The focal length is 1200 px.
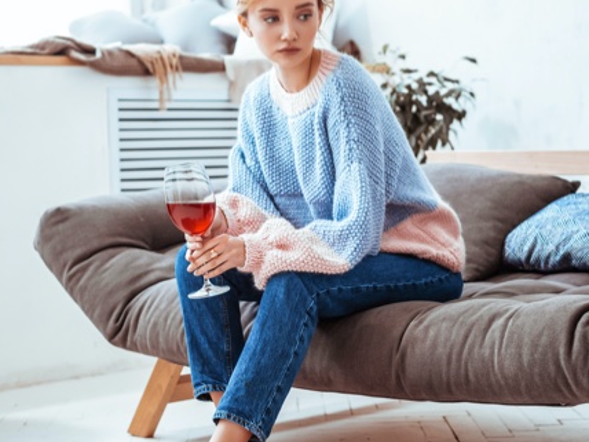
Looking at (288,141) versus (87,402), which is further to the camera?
(87,402)

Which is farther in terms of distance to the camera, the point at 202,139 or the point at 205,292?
the point at 202,139

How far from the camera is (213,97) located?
14.3 feet

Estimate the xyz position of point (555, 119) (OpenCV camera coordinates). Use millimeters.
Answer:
(888, -347, 4068)

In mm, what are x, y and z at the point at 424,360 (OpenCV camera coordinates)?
(239, 255, 2199)

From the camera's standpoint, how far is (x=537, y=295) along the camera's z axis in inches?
99.3

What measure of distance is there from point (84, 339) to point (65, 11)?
6.10ft

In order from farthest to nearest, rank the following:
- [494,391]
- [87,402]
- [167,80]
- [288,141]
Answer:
[167,80], [87,402], [288,141], [494,391]

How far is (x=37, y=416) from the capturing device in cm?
330

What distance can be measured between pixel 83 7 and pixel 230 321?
129 inches

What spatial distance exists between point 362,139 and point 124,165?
189 cm

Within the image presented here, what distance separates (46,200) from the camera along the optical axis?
3.86 metres

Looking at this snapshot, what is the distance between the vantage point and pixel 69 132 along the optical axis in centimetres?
392

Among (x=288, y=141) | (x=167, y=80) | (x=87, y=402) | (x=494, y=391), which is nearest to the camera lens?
(x=494, y=391)

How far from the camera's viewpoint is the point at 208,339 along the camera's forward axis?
7.77ft

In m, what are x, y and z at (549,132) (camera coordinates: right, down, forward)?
(0.87, -0.30, 4.09)

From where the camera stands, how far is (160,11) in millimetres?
5204

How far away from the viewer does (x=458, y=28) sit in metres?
4.41

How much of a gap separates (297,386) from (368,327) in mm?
235

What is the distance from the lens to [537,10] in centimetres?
410

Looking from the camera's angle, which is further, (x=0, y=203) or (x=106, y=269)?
(x=0, y=203)

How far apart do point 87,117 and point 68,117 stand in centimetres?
8

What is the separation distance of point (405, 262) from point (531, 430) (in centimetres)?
74
